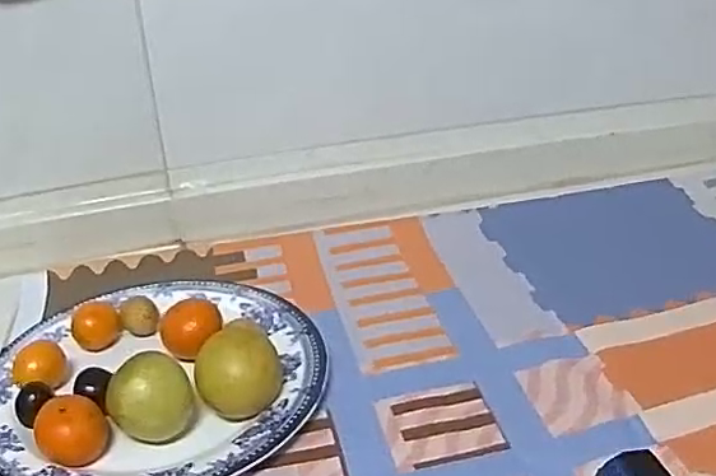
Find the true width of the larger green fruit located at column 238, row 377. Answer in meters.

0.048 m.

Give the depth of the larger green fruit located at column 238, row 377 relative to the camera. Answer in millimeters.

411 mm.

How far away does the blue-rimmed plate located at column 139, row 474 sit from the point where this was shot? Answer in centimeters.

38.9 cm.

